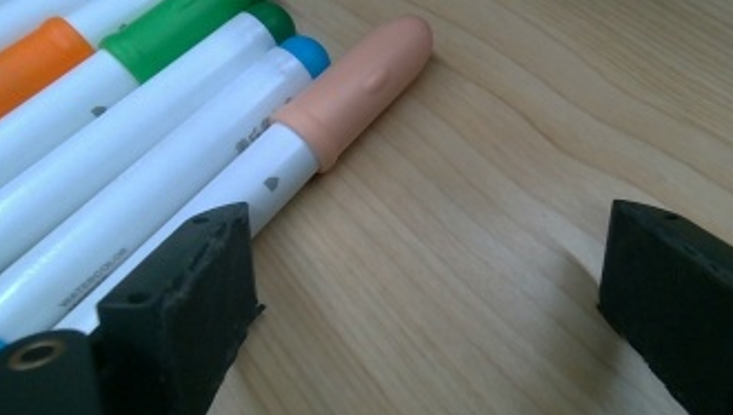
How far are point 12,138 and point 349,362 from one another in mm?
91

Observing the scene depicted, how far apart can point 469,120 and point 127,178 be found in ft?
0.26

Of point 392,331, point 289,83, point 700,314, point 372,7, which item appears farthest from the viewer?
point 372,7

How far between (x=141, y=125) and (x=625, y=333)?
10.6cm

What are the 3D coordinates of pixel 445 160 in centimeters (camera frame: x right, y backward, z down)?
(2.0, -11.8, -1.2)

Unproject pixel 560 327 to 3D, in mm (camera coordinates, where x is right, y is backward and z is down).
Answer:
(41, -100, 25)

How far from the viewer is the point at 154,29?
4.88 inches

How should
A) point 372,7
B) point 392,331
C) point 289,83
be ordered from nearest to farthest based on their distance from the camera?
point 392,331, point 289,83, point 372,7

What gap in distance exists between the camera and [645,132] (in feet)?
0.39

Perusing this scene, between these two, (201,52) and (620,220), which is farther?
(201,52)

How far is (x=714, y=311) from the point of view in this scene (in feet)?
0.20

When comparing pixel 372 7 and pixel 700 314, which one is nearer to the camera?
pixel 700 314

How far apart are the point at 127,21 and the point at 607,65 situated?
130 mm

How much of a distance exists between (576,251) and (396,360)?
1.85 inches

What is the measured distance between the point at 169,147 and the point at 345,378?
5.8cm

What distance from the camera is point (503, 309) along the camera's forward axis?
0.10 metres

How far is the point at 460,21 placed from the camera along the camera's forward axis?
139 mm

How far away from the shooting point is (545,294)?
0.10 metres

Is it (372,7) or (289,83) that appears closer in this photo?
(289,83)

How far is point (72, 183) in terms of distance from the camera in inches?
3.84

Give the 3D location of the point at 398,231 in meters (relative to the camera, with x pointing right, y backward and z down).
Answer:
(0.008, -0.110, 0.006)

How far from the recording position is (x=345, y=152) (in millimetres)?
120

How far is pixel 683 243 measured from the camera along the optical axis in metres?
0.07
